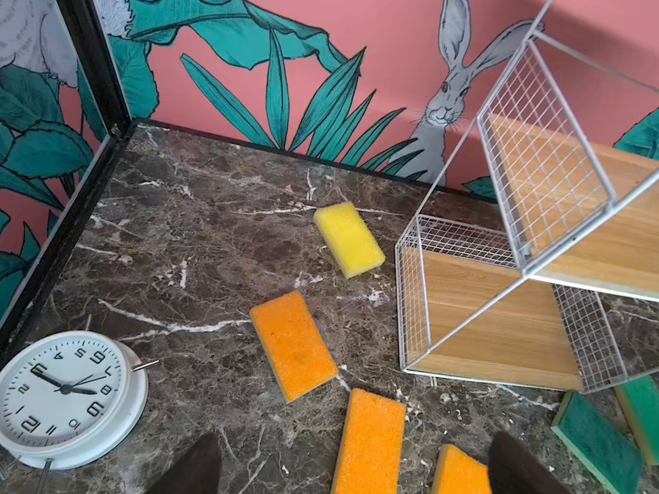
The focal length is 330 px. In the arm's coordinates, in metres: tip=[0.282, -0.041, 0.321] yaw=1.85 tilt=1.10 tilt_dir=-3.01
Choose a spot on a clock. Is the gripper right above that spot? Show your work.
Clock: pixel (66, 398)
Where the gripper would land: (272, 490)
Error right in the image ≈ -0.196 m
Error up in the image ≈ 0.064 m
Image right, in the arm's axes = (cos(yaw), sin(yaw)) = (cos(1.85), sin(1.85)) = (-0.276, 0.961)
Image up, in the arm's axes = (-sin(yaw), cos(yaw)) = (-0.961, -0.276)
Move = error right × image right + error up × image up = -0.196 × (-0.276, 0.961) + 0.064 × (-0.961, -0.276) = (-0.007, -0.206) m
Goal = tip + move = (0.282, -0.041) + (-0.007, -0.206) = (0.275, -0.247) m
Distance to move = √((-0.007)² + (-0.206)²) = 0.206 m
Lined up (within 0.02 m)? 0.206 ≥ 0.02, so no
